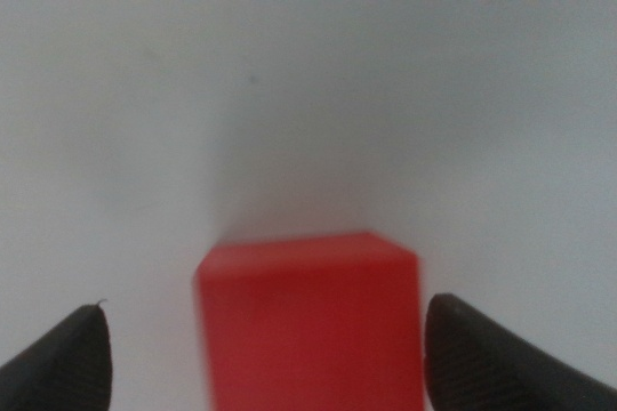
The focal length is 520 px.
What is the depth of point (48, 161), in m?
0.169
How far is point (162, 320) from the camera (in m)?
0.176
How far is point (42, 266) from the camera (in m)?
0.173
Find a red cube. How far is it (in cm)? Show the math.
Pixel: (311, 300)
Edges: (204, 329), (419, 320)
Apparent size = sqrt((419 - 204)^2 + (329 - 320)^2) = 215 px
Actual size ≈ 6.0 cm
Distance from the camera = focal length * actual size / apparent size = 520 * 6.0 / 215 = 14.5 cm
